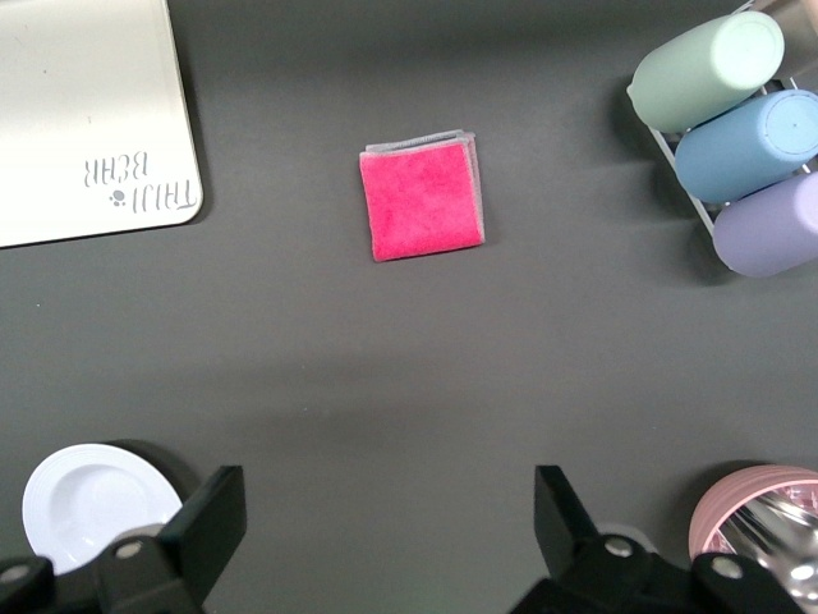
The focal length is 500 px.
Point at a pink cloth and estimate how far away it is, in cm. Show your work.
Pixel: (422, 182)
Endpoints: (415, 139), (431, 252)
Size in pixels = √((431 − 415)² + (252 − 139)²) = 114 px
Real size ≈ 11.9 cm
Depth = focal length × real size / size in pixels = 500 × 11.9 / 114 = 52.2 cm
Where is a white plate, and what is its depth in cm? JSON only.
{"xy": [95, 491], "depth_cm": 62.8}
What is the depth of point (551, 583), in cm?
8.7
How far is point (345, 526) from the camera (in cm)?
61.3
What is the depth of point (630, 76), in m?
0.492
